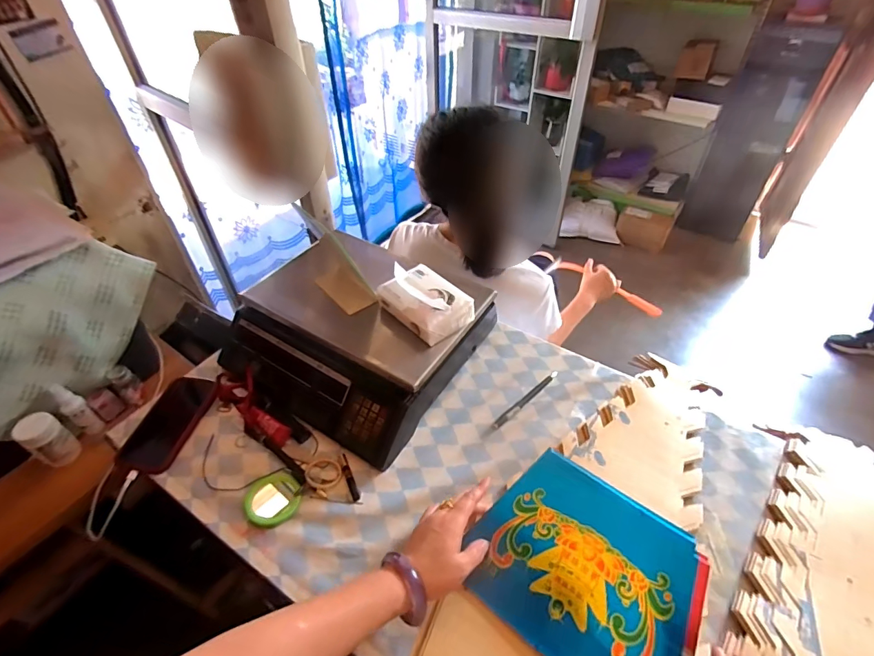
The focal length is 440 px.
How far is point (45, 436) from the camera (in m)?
0.702
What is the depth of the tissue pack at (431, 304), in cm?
64.4
